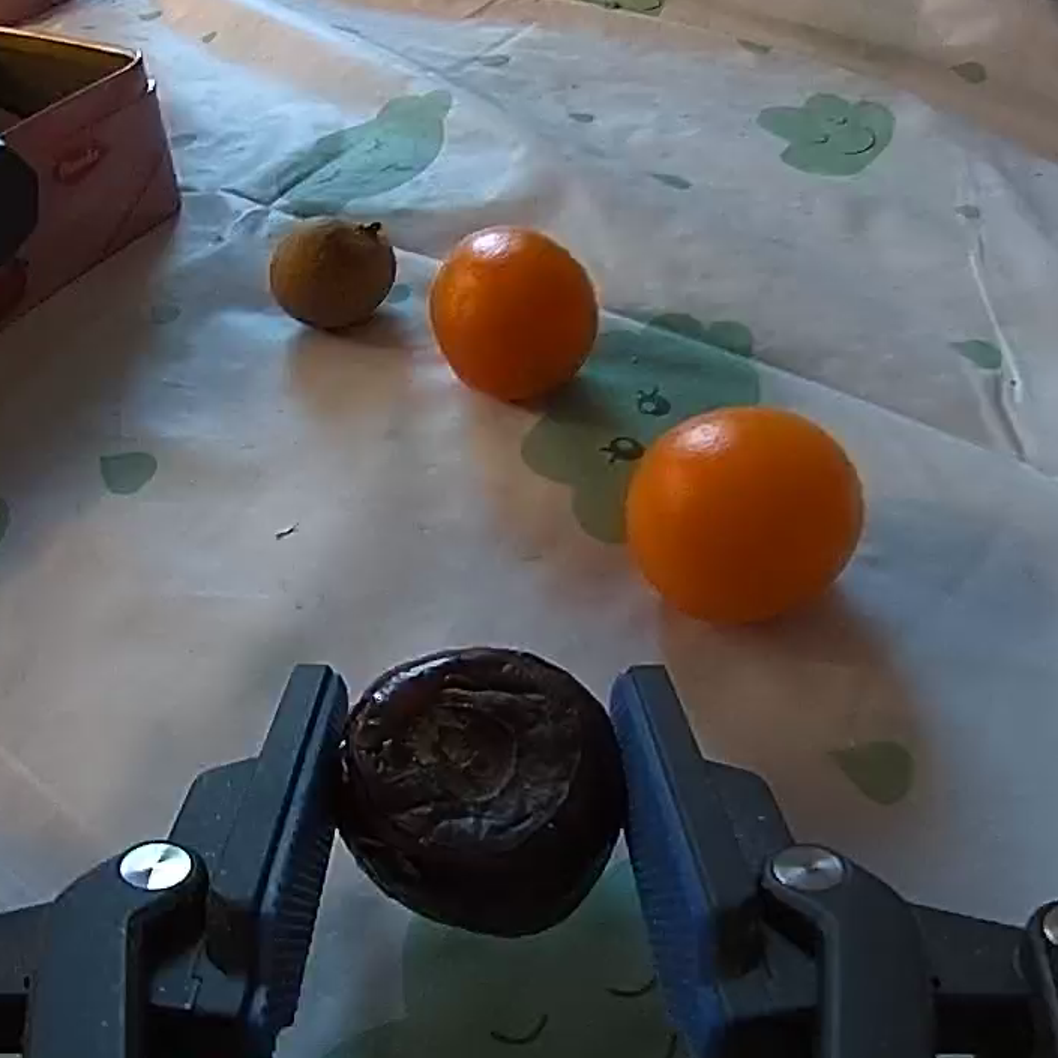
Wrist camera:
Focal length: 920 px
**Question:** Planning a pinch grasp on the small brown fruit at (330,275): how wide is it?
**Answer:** Approximately 28 mm.

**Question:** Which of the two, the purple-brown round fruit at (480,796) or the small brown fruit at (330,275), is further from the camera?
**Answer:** The small brown fruit.

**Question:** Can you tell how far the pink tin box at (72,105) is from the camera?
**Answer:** Approximately 214 mm.

